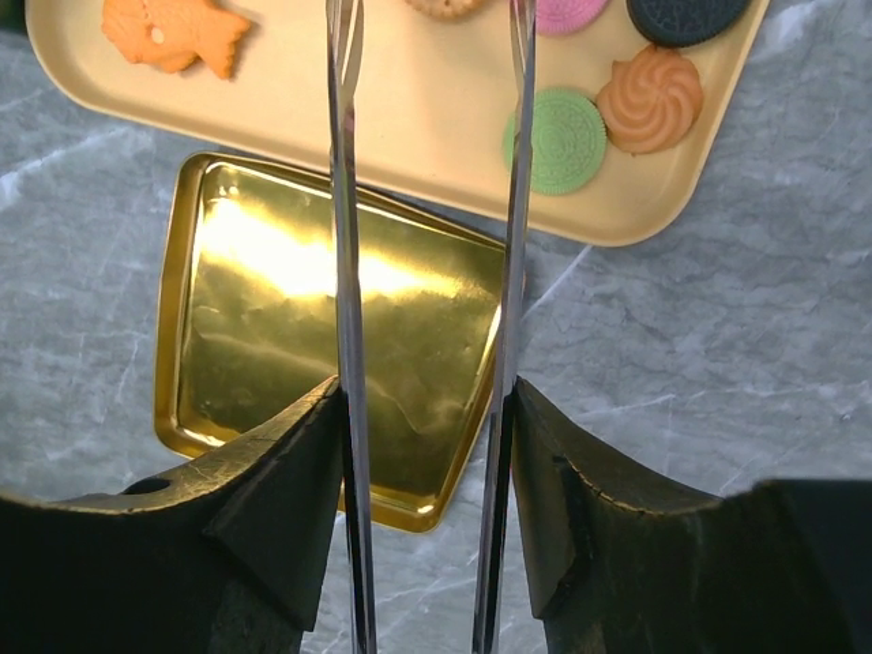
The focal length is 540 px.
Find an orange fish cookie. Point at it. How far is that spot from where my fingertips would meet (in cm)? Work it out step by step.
Where the fingertips would meet: at (427, 391), depth ≈ 14.9 cm
Orange fish cookie: at (168, 34), depth ≈ 23.2 cm
Ahead = object depth - fingertip depth = 23.2 - 14.9 = 8.3 cm
Right of the fingertips ≈ -11.6 cm
Down from the fingertips ≈ -14.5 cm
Straight-line distance = sqrt(ahead^2 + right^2 + down^2) = sqrt(8.3^2 + (-11.6)^2 + (-14.5)^2) = 20.3 cm
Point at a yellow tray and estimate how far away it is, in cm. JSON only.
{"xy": [247, 312], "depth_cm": 28.8}
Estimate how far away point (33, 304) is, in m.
0.31
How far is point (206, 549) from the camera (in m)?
0.06
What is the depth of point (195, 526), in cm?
6.1
